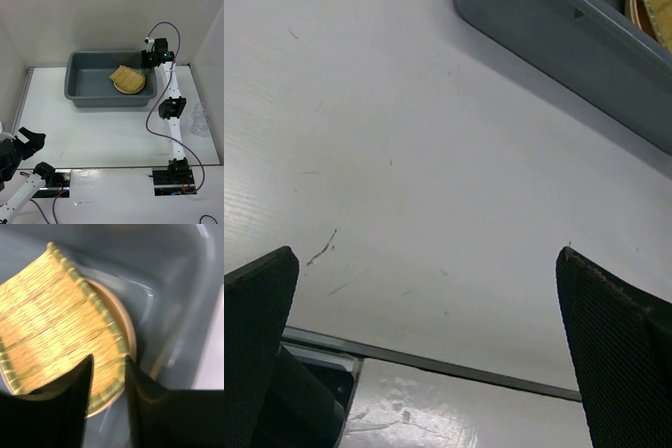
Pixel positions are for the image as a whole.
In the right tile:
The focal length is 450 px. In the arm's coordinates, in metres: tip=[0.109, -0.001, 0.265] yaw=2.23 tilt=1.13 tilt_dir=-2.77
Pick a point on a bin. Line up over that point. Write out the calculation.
Bin: pixel (590, 38)
Where the gripper would land: (274, 264)
Offset right in the image ≈ 0.267 m
Offset up in the image ≈ 0.230 m
Image right, in the arm's axes = (cos(yaw), sin(yaw)) = (cos(2.23), sin(2.23)) = (-0.612, 0.790)
Image up, in the arm's axes = (-sin(yaw), cos(yaw)) = (-0.790, -0.612)
Move = offset right × image right + offset up × image up = 0.267 × (-0.612, 0.790) + 0.230 × (-0.790, -0.612) = (-0.345, 0.070) m
Goal = tip + move = (0.109, -0.001) + (-0.345, 0.070) = (-0.236, 0.069) m
Distance to move = √((-0.345)² + 0.070²) = 0.352 m
Lined up to begin with (within 0.02 m)? 0.352 ≥ 0.02, so no
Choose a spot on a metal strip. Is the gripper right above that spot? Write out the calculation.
Metal strip: pixel (454, 369)
Where the gripper would land: (274, 264)
Offset right in the image ≈ 0.176 m
Offset up in the image ≈ -0.098 m
Image right, in the arm's axes = (cos(yaw), sin(yaw)) = (cos(2.23), sin(2.23)) = (-0.612, 0.790)
Image up, in the arm's axes = (-sin(yaw), cos(yaw)) = (-0.790, -0.612)
Move = offset right × image right + offset up × image up = 0.176 × (-0.612, 0.790) + (-0.098) × (-0.790, -0.612) = (-0.030, 0.199) m
Goal = tip + move = (0.109, -0.001) + (-0.030, 0.199) = (0.079, 0.198) m
Distance to move = √((-0.030)² + 0.199²) = 0.201 m
Lined up (within 0.02 m)? 0.201 ≥ 0.02, so no
